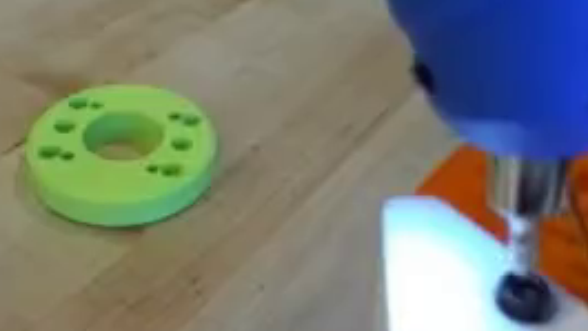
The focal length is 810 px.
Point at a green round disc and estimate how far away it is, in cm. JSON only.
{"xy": [123, 145], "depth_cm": 41.2}
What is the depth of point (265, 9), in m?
0.54
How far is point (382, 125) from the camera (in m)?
0.46
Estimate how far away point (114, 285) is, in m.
0.35
